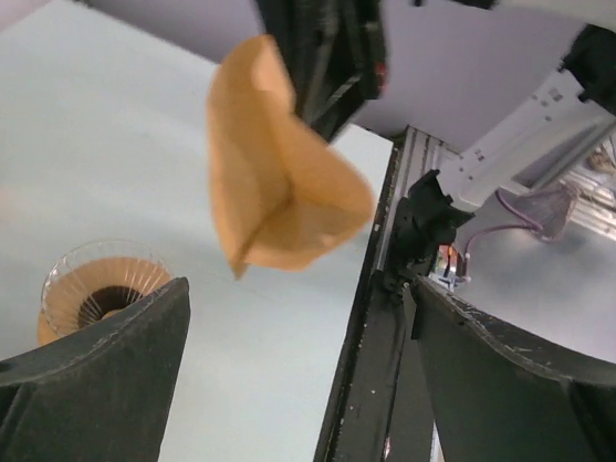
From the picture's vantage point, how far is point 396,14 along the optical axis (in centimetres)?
74.6

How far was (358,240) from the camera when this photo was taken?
0.696 m

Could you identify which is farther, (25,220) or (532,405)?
(25,220)

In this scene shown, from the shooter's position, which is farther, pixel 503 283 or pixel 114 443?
pixel 503 283

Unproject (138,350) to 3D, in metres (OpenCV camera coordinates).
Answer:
(-0.040, 0.029, 0.102)

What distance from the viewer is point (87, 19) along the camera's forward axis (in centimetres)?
80.6

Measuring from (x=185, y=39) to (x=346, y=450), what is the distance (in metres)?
0.822

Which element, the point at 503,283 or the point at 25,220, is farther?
the point at 503,283

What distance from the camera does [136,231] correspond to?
0.584 metres

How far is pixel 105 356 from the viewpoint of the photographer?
8.6 cm

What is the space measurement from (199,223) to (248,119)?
0.441m

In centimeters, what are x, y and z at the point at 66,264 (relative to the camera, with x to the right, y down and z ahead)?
(-20.4, 2.9, 36.2)

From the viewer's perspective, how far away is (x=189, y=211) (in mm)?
628

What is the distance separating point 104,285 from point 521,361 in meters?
0.380

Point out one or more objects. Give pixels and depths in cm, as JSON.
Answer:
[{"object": "desk", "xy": [81, 109], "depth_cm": 67.6}, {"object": "dripper", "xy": [103, 291], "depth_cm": 38.3}, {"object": "coffee filter", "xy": [274, 182], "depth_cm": 21.8}]

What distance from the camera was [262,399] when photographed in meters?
0.509

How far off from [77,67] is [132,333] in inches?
30.65

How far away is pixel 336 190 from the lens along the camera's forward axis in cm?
21.3
